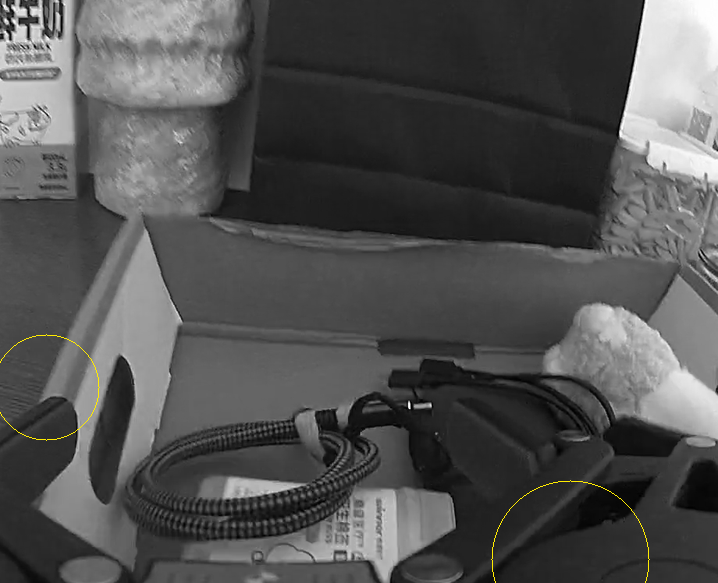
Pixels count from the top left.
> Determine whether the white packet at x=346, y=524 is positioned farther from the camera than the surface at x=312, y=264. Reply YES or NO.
NO
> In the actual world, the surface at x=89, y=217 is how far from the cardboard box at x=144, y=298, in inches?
7.9 in
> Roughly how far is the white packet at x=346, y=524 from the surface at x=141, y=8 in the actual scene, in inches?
13.0 in
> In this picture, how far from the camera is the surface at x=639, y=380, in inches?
9.1 in
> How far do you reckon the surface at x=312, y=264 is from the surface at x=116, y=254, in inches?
4.1 in
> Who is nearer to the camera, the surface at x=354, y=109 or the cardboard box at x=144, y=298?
the cardboard box at x=144, y=298
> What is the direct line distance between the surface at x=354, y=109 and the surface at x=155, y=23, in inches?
5.7 in
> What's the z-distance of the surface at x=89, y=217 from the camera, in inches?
16.3 in
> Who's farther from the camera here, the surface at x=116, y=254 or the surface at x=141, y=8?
the surface at x=141, y=8
